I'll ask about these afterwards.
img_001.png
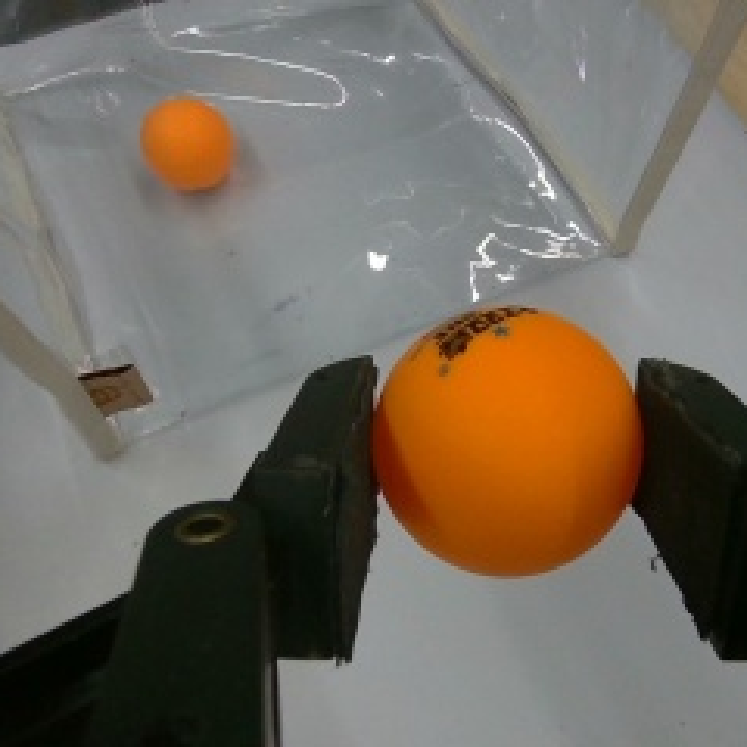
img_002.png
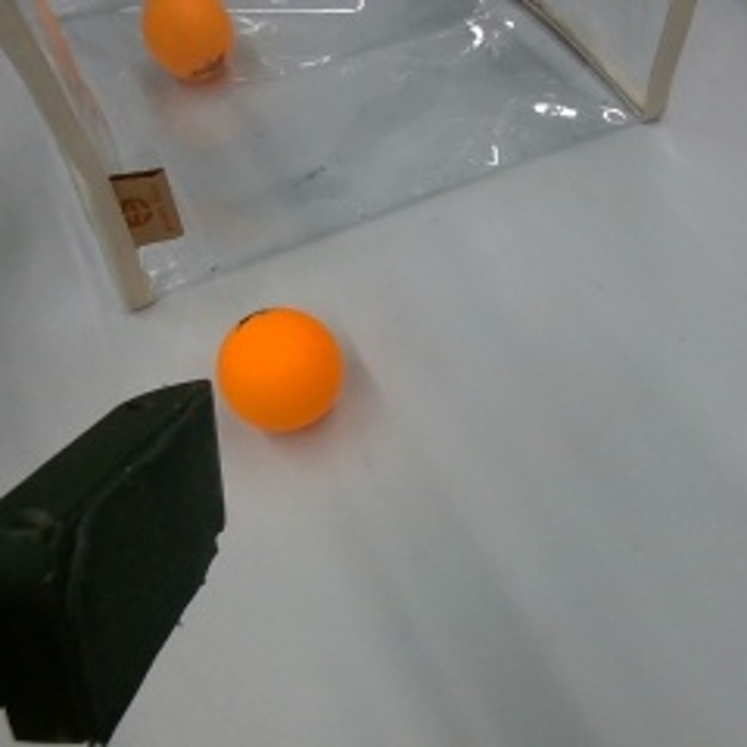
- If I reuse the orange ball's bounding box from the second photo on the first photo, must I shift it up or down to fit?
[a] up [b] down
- a
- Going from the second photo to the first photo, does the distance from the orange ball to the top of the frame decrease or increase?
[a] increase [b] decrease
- b
